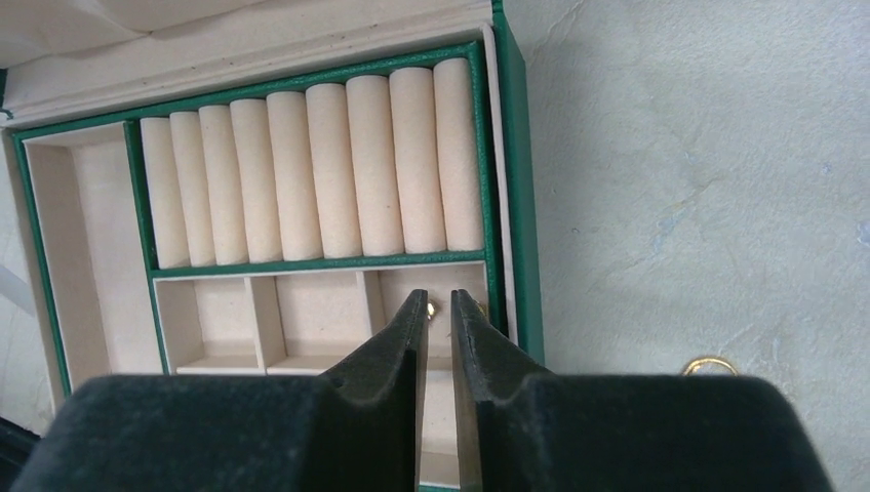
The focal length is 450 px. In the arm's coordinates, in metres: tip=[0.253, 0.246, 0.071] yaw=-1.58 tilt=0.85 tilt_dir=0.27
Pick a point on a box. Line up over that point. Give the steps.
Box: pixel (267, 318)
Spot straight below the gripper: (450, 291)
Offset right in the image ≈ -0.077 m
Offset up in the image ≈ -0.015 m
Image right, in the arm's axes = (cos(yaw), sin(yaw)) = (cos(-1.58), sin(-1.58)) = (-0.009, -1.000)
Image up, in the arm's axes = (-sin(yaw), cos(yaw)) = (1.000, -0.009)
Move = offset right × image right + offset up × image up = -0.077 × (-0.009, -1.000) + (-0.015) × (1.000, -0.009) = (-0.014, 0.077) m
Target = tip + move = (0.253, 0.246) + (-0.014, 0.077) = (0.239, 0.323) m
Length of the move = √((-0.014)² + 0.077²) = 0.078 m
Lined up before the move (within 0.02 m)? 0.078 ≥ 0.02, so no
